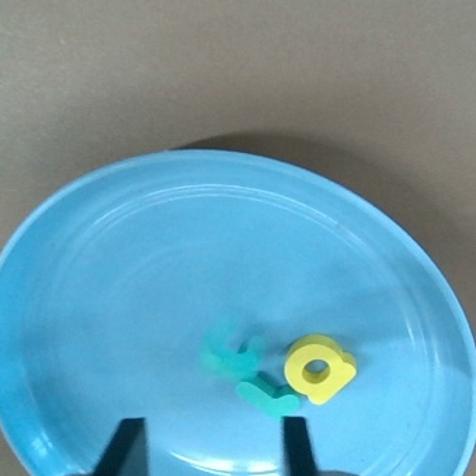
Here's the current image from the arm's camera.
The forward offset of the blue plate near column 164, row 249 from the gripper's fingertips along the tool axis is 5.2cm.
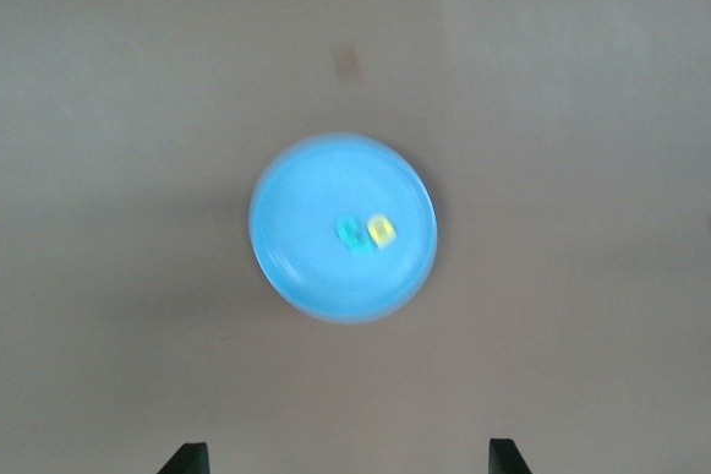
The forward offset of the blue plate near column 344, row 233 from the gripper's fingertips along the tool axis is 36.4cm.
